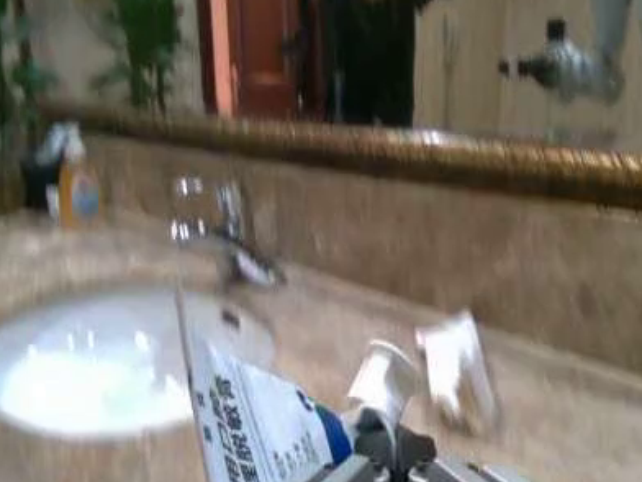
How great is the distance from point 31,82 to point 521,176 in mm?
1104

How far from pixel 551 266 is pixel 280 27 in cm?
217.4

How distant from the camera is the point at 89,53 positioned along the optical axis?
1.650m

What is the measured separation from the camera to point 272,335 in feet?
2.249

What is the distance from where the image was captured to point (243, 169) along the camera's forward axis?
0.990 meters

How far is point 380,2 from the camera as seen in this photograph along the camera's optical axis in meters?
1.785

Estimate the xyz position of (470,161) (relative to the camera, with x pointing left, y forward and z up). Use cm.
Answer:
(-18.0, 63.1, 7.1)

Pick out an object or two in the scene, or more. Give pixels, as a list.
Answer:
- blue-white packet (254,428)

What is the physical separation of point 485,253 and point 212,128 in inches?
22.89

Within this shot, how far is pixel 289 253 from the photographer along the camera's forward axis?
89.6 cm

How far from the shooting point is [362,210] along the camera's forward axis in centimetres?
77.3

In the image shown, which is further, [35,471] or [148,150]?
[148,150]

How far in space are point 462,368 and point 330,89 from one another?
4.623ft

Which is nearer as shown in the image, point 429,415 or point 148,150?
point 429,415

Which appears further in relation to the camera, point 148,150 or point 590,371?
point 148,150

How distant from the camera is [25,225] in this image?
3.941 ft

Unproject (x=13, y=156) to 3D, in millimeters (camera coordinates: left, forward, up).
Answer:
(692, 1266, 141)

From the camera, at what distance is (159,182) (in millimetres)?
1190
